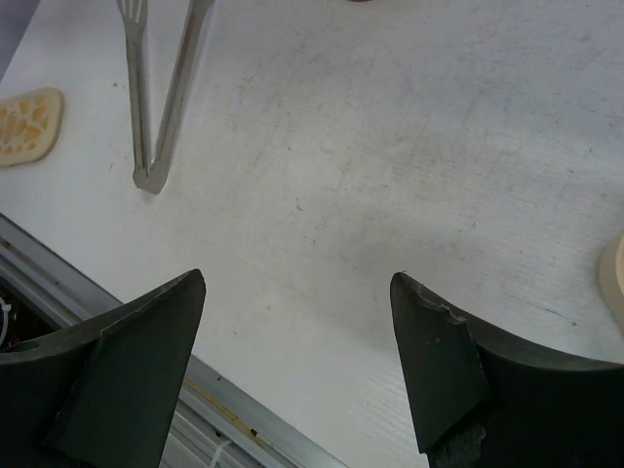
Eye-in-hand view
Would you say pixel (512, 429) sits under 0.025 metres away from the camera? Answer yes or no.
no
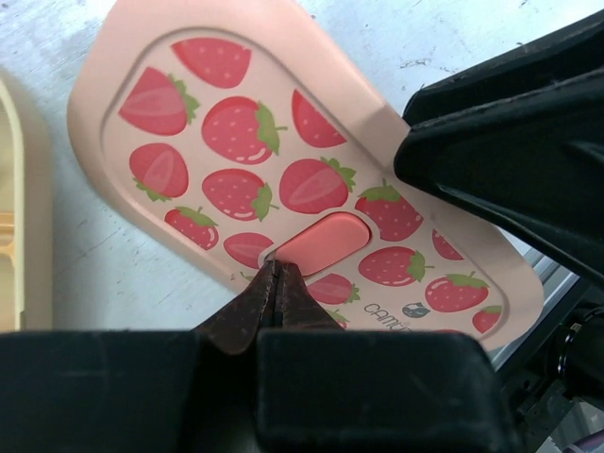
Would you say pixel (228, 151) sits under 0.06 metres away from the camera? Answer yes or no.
no
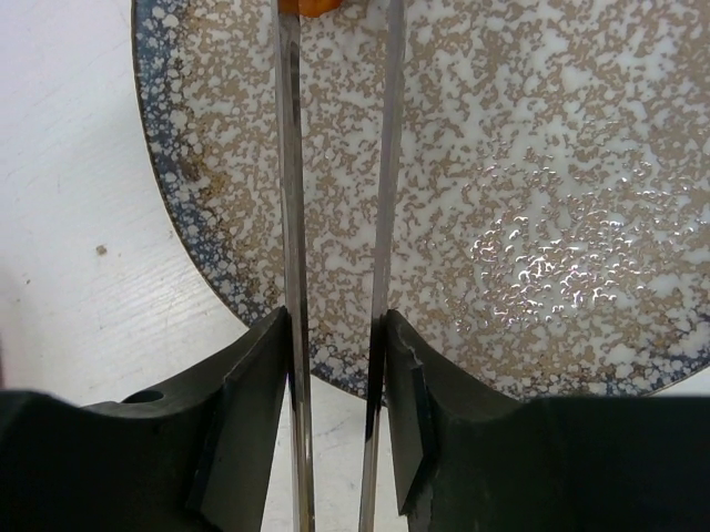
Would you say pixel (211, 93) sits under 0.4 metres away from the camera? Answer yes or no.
yes
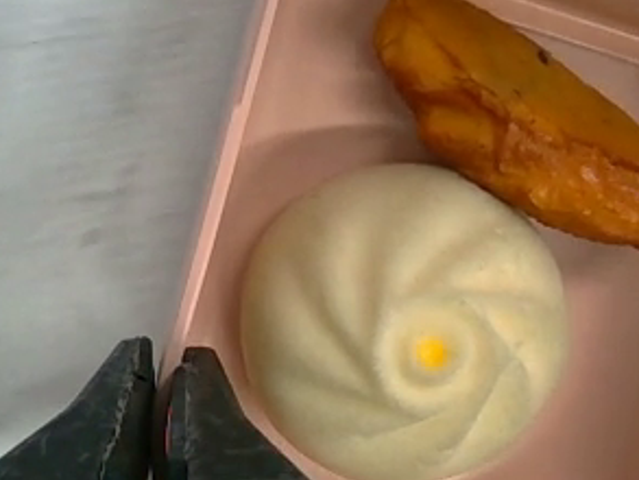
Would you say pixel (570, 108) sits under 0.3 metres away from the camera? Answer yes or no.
yes
